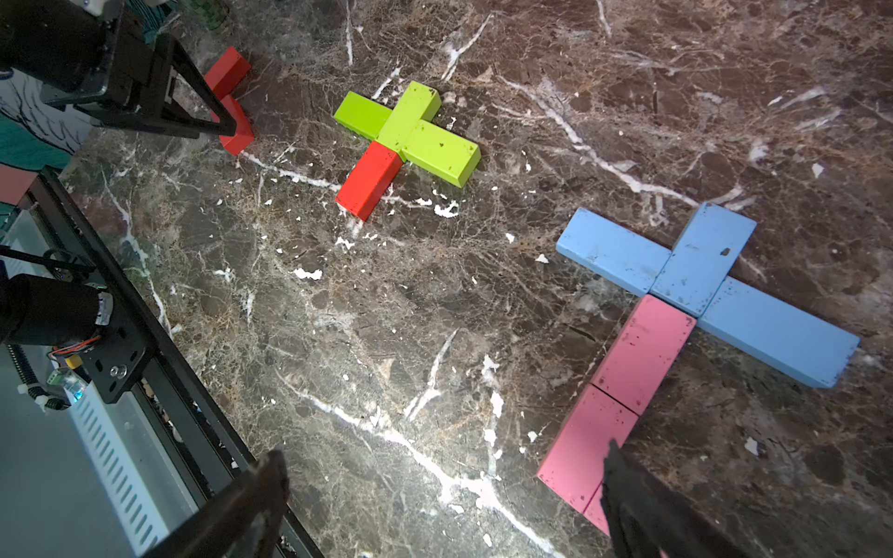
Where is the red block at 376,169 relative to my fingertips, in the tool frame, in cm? 5.8 centimeters to the left, 5.2 centimeters up, 21.8 centimeters forward
